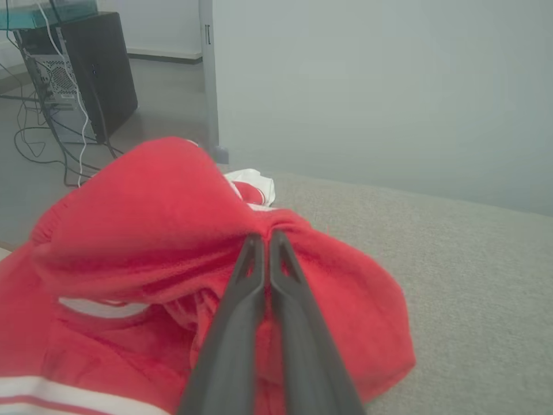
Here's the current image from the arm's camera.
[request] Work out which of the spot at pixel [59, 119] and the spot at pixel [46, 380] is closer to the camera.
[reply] spot at pixel [46, 380]
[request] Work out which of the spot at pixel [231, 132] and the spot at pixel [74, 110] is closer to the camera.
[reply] spot at pixel [231, 132]
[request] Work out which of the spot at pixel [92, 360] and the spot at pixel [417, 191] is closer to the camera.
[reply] spot at pixel [92, 360]
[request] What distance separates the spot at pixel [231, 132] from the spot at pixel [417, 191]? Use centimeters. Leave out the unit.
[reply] 46.6
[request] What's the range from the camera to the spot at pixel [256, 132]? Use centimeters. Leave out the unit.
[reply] 68.5
